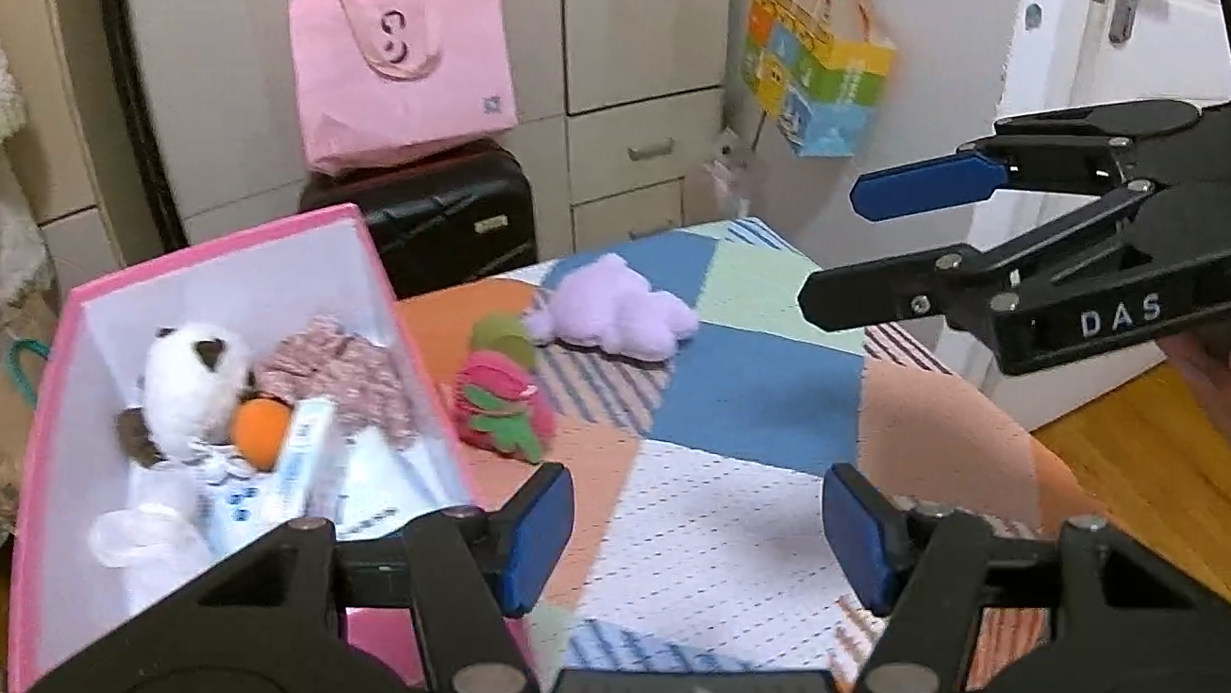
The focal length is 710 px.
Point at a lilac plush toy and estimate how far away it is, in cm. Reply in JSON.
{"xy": [607, 308], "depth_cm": 46.4}
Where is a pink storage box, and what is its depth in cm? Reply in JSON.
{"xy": [256, 282], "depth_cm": 38.9}
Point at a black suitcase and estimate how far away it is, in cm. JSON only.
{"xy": [449, 218], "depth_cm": 96.0}
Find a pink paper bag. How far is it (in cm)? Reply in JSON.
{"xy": [402, 65], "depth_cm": 91.0}
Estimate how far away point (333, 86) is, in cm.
86.8
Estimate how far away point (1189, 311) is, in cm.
13.3
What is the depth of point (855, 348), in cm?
49.1
